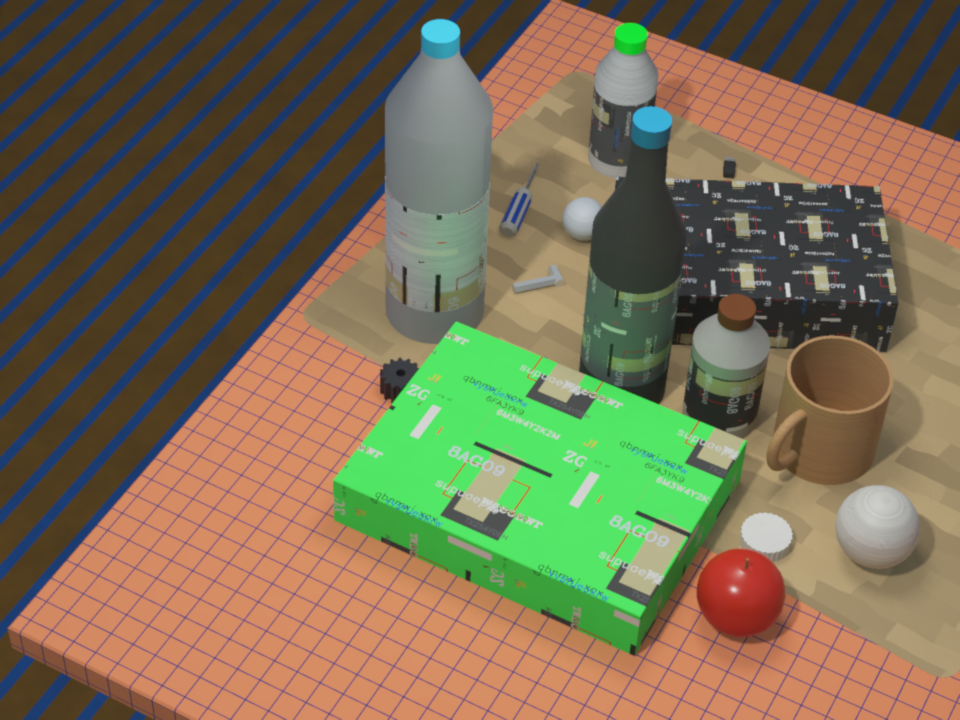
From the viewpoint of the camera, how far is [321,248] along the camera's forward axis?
10.025 ft

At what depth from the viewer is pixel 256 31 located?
338.9 centimetres

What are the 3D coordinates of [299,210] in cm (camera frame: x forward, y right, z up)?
(310.8, -26.3, 21.8)

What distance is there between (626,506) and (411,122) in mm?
351

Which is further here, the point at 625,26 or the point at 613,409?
the point at 625,26

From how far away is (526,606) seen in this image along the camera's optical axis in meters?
1.682

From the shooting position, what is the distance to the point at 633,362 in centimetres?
177.3

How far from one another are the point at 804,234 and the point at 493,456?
378 mm

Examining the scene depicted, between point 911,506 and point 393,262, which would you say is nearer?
point 911,506

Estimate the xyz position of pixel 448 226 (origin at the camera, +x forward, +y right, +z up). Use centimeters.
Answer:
(177.5, -2.6, 11.1)

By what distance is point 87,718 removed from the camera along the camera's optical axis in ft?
8.212

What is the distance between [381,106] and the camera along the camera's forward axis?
327.3 cm

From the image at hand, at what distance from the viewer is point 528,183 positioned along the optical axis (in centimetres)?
200.7

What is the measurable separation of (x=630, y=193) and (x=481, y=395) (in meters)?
0.220

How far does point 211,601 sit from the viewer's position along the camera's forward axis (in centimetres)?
167.9

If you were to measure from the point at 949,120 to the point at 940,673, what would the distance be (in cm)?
178.7

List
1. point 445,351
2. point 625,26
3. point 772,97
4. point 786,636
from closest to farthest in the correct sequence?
point 786,636, point 445,351, point 625,26, point 772,97
